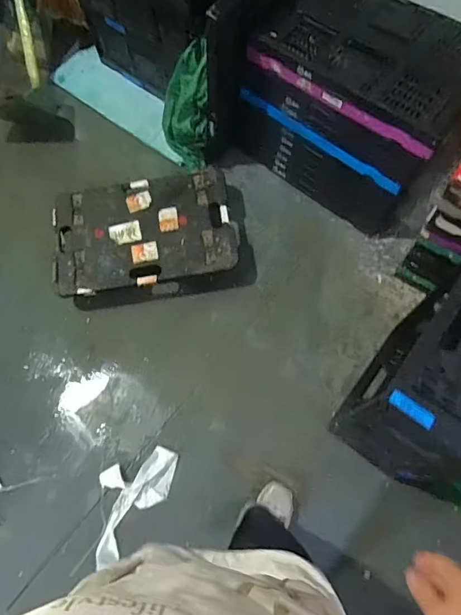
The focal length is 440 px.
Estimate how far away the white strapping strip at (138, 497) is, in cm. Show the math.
Opposite edges: (178, 454), (95, 561)
Actual size ≈ 38.7 cm
Size in pixels = sqrt((178 - 95)^2 + (561 - 454)^2) = 135 px
Depth = focal length * actual size / size in pixels = 440 * 38.7 / 135 = 126.1 cm
